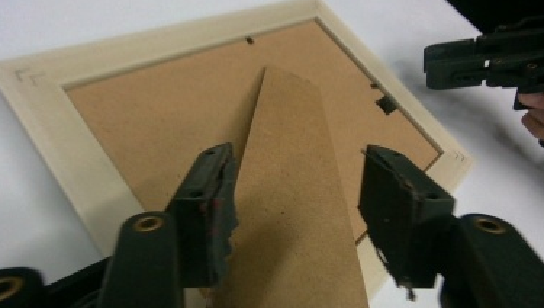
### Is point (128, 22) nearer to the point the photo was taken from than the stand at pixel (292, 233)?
no

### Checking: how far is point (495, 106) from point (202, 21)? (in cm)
33.0 cm

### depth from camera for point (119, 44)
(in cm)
18.4 cm

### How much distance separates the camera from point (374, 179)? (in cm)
9.6 cm

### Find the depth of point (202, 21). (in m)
0.218 m

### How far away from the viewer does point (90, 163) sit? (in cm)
14.7 cm

